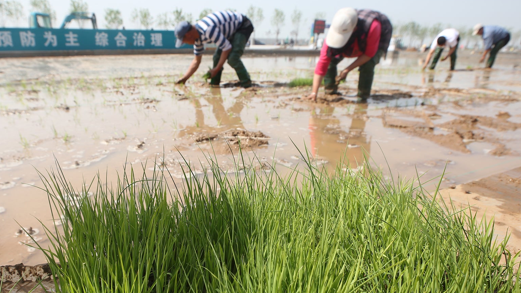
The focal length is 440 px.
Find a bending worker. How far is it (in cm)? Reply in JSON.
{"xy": [352, 44], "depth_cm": 486.8}
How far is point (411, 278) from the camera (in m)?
1.669
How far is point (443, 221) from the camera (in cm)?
181.8
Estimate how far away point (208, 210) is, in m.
1.917
